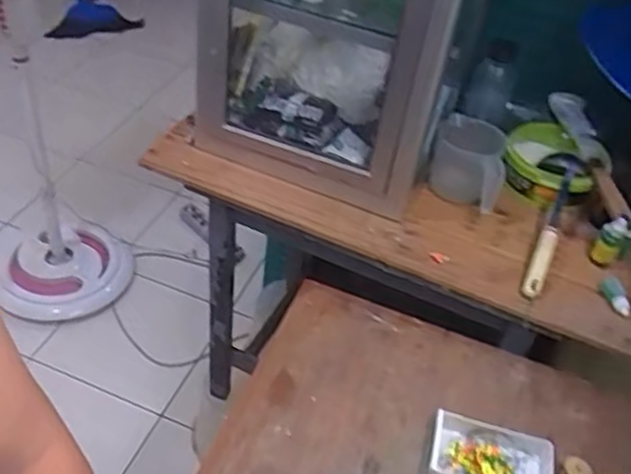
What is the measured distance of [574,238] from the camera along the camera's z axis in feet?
3.296

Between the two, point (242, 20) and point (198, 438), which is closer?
point (242, 20)

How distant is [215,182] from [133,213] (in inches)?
48.98

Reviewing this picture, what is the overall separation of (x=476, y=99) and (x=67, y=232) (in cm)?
123.1

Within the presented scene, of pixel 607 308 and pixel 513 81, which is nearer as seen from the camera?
pixel 607 308

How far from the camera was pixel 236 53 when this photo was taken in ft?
3.372

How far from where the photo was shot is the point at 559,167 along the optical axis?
1028 mm

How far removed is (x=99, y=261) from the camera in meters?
1.882

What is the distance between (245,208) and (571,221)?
0.523m

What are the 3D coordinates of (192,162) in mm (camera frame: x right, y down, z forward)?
(-198, -119, 1037)

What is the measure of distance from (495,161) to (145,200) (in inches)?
58.17

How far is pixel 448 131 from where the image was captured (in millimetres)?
994

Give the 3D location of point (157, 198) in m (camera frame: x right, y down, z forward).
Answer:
(-0.530, -0.130, 2.162)

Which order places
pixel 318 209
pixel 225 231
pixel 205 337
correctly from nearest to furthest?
1. pixel 318 209
2. pixel 225 231
3. pixel 205 337

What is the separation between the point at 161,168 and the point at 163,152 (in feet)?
0.136

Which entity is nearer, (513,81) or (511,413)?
(511,413)

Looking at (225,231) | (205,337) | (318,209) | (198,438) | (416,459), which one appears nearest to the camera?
(416,459)

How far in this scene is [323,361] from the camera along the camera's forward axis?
852 millimetres

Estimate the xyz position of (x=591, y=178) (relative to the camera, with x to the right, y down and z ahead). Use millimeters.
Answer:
(409, -86, 998)

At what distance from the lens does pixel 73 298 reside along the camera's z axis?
6.012 feet

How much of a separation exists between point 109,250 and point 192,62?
1.213 meters

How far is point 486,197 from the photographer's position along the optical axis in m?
1.005

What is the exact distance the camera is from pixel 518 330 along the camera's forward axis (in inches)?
38.45
